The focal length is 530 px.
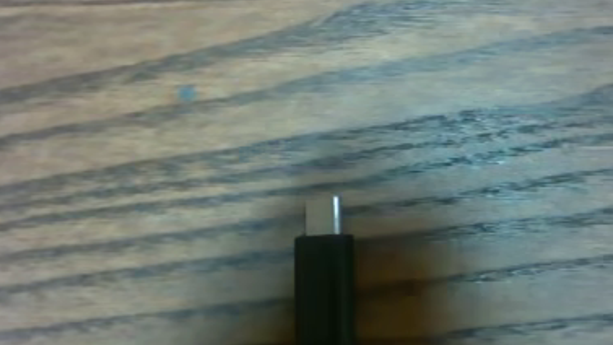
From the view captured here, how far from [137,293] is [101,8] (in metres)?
0.06

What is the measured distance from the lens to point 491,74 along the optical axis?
0.10m

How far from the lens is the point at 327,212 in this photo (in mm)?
101

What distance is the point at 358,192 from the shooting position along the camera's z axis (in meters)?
0.10

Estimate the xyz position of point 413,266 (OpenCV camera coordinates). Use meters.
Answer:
(0.021, 0.018, 0.099)

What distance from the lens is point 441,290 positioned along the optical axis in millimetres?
97

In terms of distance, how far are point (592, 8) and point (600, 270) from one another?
0.168 ft

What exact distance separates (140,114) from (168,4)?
0.080 feet

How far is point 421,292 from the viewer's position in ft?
0.32

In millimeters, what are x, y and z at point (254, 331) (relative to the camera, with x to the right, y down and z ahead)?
(-10, 31, 102)

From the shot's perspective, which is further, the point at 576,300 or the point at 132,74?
the point at 132,74

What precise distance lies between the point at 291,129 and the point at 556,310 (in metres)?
0.06

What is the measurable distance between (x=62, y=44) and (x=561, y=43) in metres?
0.10

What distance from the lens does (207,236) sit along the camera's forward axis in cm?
10.6

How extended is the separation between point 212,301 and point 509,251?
5.8 centimetres

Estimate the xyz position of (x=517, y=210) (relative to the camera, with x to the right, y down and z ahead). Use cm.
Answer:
(4.0, 0.7, 9.8)

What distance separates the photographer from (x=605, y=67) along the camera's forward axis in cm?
9.9

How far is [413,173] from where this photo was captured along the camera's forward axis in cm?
10.2

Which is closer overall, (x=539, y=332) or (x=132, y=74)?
(x=539, y=332)

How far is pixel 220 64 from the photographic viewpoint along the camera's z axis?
111 millimetres
